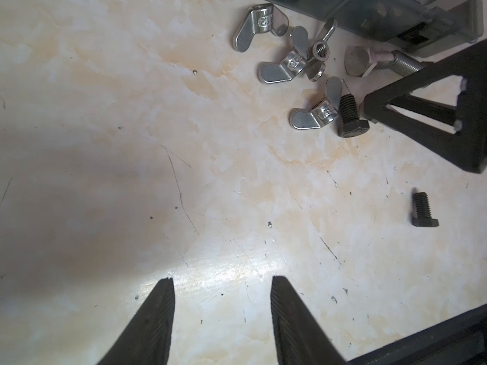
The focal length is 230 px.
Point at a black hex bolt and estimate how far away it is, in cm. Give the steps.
Location: (423, 221)
Endpoints: (425, 193), (425, 226)
Size in the image = 226 - 193 = 33 px
True size ≈ 3.2 cm
Depth = focal length · true size / size in the image = 230 · 3.2 / 33 = 22.3 cm
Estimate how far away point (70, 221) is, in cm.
14.0
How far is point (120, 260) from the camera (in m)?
0.148
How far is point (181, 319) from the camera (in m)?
0.158
